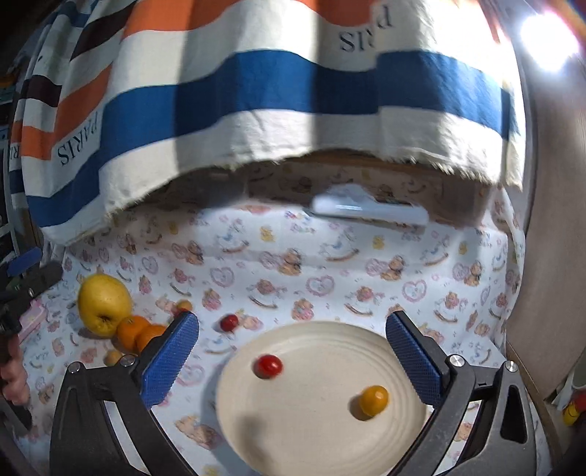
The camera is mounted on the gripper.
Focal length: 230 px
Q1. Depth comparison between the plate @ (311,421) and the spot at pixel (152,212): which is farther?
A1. spot at pixel (152,212)

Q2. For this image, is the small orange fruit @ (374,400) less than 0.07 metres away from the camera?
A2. No.

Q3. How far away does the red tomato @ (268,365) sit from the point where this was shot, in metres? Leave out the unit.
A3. 0.200

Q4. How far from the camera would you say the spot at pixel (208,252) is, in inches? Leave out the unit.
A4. 11.1

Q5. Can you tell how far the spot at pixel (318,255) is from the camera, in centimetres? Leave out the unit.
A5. 26.7

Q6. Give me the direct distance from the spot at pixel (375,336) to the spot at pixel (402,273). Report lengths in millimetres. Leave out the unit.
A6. 90

